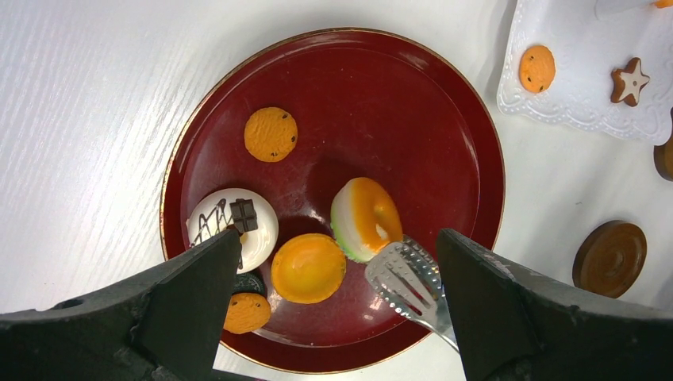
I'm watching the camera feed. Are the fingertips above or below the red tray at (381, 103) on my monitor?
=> below
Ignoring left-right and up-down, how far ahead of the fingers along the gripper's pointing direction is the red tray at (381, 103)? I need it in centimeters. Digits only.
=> 16.5
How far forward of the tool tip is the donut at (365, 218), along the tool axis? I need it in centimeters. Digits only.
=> 6.4
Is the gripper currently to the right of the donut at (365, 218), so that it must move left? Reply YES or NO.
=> NO
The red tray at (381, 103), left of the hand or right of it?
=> right
